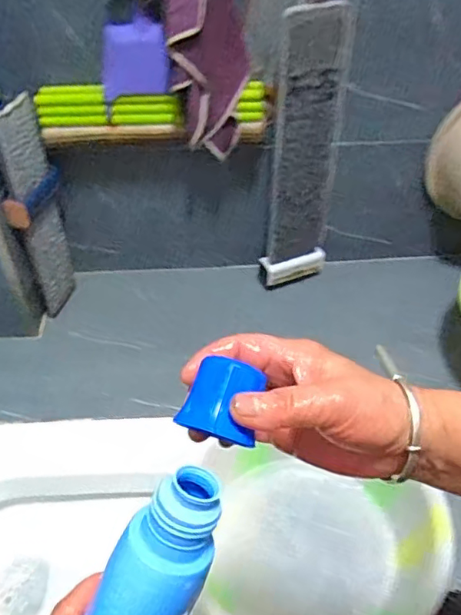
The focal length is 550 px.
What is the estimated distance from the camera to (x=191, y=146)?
981 millimetres

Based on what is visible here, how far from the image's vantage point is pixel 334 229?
1.179m

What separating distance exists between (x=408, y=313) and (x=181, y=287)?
52.7 cm

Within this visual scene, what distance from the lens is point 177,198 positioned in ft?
3.747

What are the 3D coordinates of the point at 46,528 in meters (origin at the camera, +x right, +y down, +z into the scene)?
(-0.344, 0.414, 1.004)

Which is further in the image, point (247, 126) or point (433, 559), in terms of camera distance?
point (247, 126)

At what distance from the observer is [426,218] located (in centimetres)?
121.6

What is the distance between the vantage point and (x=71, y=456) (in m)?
0.897

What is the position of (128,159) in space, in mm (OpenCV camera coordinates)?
(-197, -281, 1067)

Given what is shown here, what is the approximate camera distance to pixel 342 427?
0.285 meters

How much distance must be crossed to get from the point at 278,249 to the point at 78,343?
44.8 centimetres

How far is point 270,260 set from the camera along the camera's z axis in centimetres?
115.5

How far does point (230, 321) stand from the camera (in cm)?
119.5

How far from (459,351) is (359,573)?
0.441m

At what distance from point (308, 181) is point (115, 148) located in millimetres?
369

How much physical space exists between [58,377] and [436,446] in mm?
843

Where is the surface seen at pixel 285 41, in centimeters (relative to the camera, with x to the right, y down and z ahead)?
(8.4, -40.8, 87.2)

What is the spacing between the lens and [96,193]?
1120mm

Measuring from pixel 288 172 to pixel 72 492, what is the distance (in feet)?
2.221
